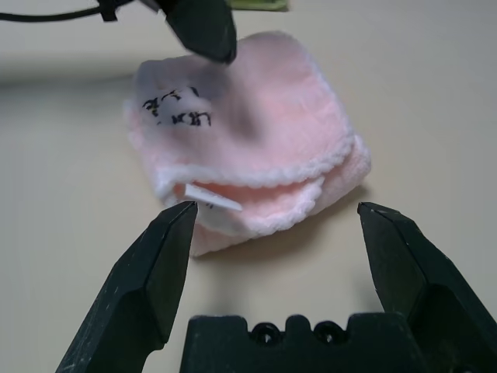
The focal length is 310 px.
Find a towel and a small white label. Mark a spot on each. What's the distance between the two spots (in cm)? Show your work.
Towel: at (254, 131), depth ~ 19.0 cm
Small white label: at (196, 193), depth ~ 14.9 cm
Difference across the image ~ 4.8 cm
Depth difference = 19.0 - 14.9 = 4.1 cm
Total distance = sqrt(difference across the image**2 + depth difference**2) = sqrt(4.8**2 + 4.1**2) = 6.3 cm
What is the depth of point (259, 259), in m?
0.168
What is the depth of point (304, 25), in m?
0.416
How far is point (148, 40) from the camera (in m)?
0.340
